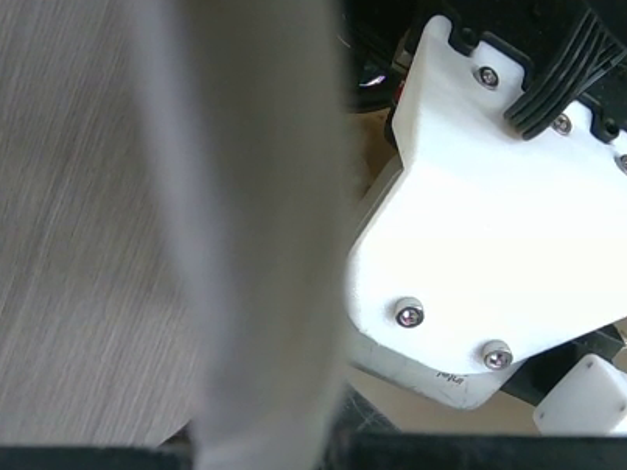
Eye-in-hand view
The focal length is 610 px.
Query: Give me the range from the camera to pixel (459, 201). In mm, please. Roughly is fine.
Result: 110 mm.
Query: From where the camera is, is pixel (179, 284) the more distant one compared to pixel (521, 52)? Return a boolean.
Result: true
Query: How far does pixel (167, 385) sit from pixel (459, 201), in mm? Roughly is fine.
Result: Looks like 301 mm.
Query: Find the distance between pixel (95, 217) and the camera. In mm, please. Roughly is fine.
Result: That's 341 mm.
Query: For this image, determine the depth of pixel (25, 397). In mm, please. Roughly is fine.
Result: Its depth is about 348 mm.
Query: Taking 300 mm as the threshold, is pixel (167, 385) beyond it from the camera? Return a boolean.
Result: true
